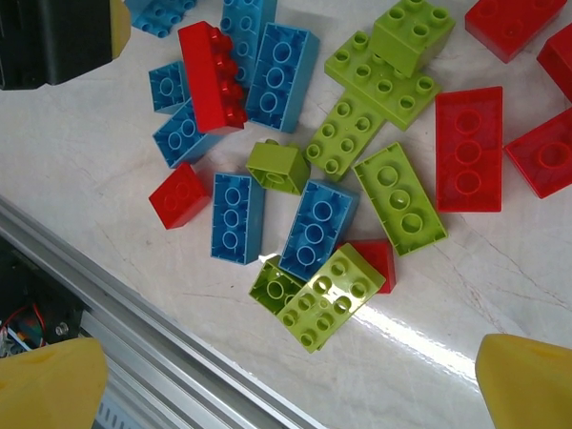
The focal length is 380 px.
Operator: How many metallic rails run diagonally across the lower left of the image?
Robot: One rail
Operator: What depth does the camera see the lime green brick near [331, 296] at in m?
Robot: Approximately 0.217 m
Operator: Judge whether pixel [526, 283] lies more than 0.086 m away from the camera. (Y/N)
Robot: Y
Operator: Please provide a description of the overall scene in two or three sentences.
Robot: Red, blue and lime green toy building bricks are scattered across a pale, glossy surface, some lying upside down and some resting on others. A metallic rail runs diagonally across the lower left, with a dark area containing wires beyond it. Yellow and black parts, apparently belonging to the gripper, intrude at the edges of the view.
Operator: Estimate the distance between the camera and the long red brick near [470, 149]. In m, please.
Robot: Approximately 0.198 m
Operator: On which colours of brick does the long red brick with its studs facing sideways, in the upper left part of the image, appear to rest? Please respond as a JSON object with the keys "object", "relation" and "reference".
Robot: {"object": "long red brick", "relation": "on", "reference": "blue bricks"}
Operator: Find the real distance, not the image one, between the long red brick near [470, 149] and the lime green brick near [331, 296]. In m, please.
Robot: Approximately 0.111 m
